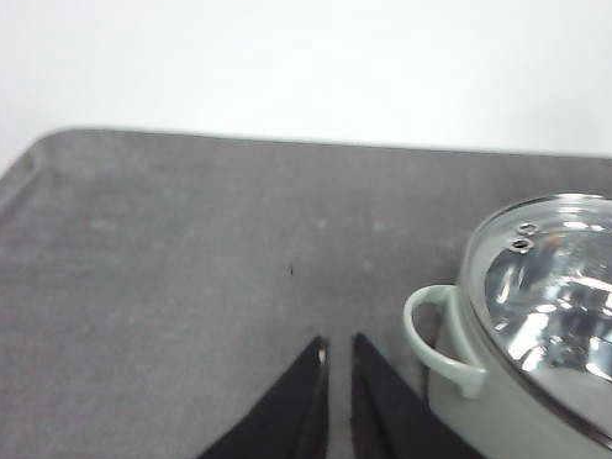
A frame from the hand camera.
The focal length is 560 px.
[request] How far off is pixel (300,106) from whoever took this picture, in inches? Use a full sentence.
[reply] The estimated depth of pixel (300,106) from the camera is 30.7 in.
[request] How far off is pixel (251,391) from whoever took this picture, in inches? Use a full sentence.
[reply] The estimated depth of pixel (251,391) from the camera is 17.7 in.
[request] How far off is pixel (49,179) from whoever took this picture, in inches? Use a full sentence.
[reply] The estimated depth of pixel (49,179) from the camera is 27.6 in.
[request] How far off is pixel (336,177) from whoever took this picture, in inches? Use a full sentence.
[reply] The estimated depth of pixel (336,177) from the camera is 28.7 in.
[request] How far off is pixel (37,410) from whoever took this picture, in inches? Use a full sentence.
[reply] The estimated depth of pixel (37,410) from the camera is 17.0 in.
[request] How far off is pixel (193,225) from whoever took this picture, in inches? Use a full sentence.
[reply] The estimated depth of pixel (193,225) from the camera is 24.8 in.
